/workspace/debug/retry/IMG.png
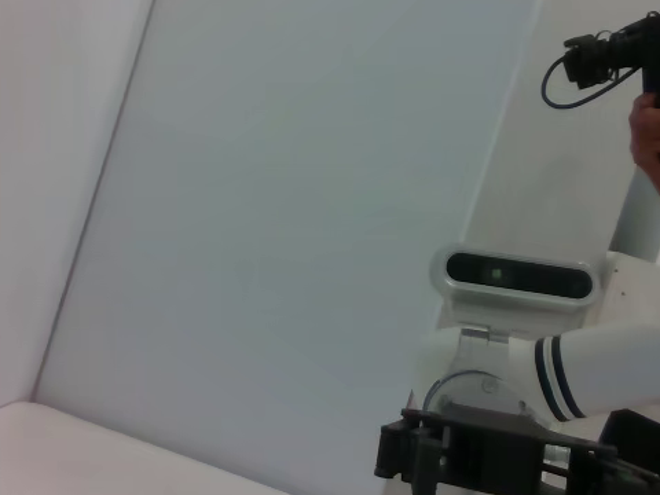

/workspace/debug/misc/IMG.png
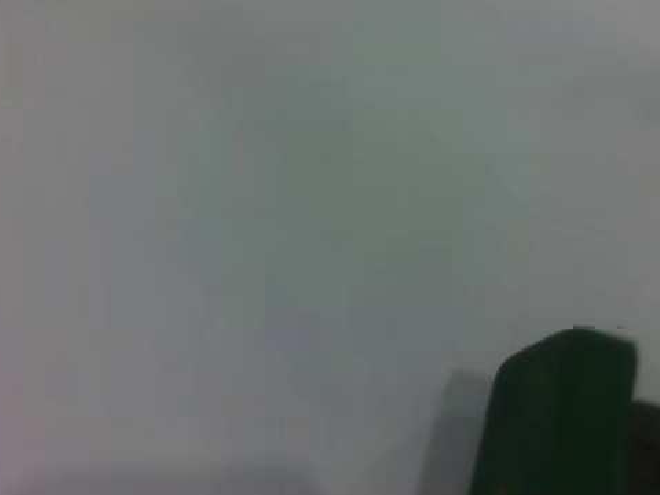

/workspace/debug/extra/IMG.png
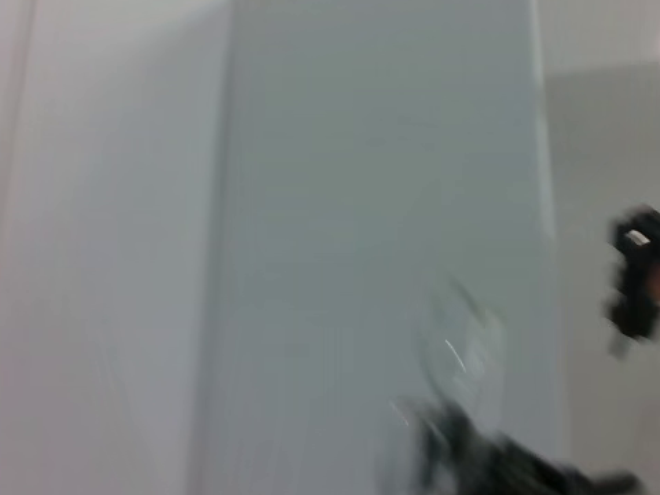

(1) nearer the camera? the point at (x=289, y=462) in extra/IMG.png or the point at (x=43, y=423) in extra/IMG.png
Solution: The point at (x=43, y=423) in extra/IMG.png.
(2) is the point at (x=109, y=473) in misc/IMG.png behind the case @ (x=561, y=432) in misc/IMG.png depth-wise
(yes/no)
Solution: Yes.
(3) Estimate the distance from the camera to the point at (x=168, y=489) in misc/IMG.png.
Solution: 284 mm.
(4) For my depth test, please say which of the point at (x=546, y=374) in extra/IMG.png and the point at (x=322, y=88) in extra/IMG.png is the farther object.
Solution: The point at (x=322, y=88) in extra/IMG.png.
